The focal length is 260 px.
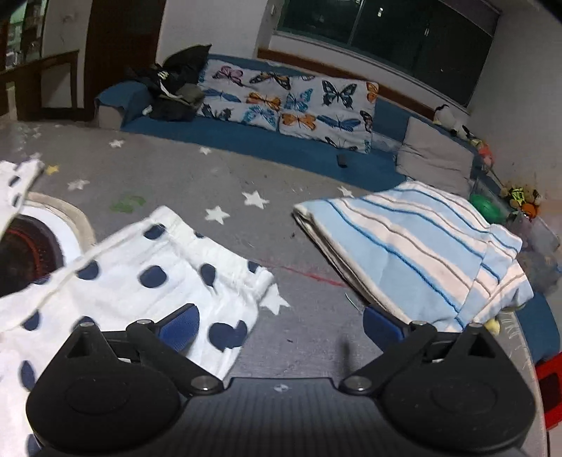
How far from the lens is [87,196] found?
216mm

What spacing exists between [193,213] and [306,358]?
16.3cm

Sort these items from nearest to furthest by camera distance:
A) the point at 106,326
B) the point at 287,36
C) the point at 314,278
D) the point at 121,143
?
the point at 106,326 → the point at 314,278 → the point at 121,143 → the point at 287,36

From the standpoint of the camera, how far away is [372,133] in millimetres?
1575

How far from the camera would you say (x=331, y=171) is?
3.953 ft

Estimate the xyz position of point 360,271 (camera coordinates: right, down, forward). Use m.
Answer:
(0.065, 0.023, 0.205)

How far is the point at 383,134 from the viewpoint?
1573mm

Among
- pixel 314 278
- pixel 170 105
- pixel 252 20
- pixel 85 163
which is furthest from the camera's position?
pixel 252 20

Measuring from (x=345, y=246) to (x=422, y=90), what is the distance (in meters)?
2.541

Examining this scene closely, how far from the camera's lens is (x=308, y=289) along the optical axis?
20.5 centimetres

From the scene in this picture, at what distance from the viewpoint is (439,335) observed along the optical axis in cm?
8.1

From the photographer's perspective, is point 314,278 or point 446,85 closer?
point 314,278

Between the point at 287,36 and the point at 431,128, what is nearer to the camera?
the point at 431,128

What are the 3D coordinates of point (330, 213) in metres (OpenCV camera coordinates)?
(0.049, -0.028, 0.252)

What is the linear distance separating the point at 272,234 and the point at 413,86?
251.0 cm

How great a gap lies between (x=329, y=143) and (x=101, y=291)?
5.017 ft

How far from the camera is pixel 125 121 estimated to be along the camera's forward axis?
1.052 m

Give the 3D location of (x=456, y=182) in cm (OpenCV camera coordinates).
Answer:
(121.3, -41.1, 147.5)

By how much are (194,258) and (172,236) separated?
0.087 feet

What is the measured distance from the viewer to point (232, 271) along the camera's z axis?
181 mm

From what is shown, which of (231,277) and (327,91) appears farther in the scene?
(327,91)

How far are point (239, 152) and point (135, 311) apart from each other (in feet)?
3.512

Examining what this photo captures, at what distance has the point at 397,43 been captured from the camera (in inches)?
69.62
